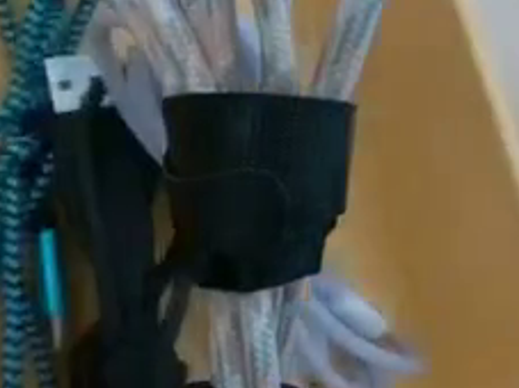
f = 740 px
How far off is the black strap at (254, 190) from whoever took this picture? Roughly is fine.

Roughly 9 cm

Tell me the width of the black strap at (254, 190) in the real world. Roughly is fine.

Roughly 2 cm

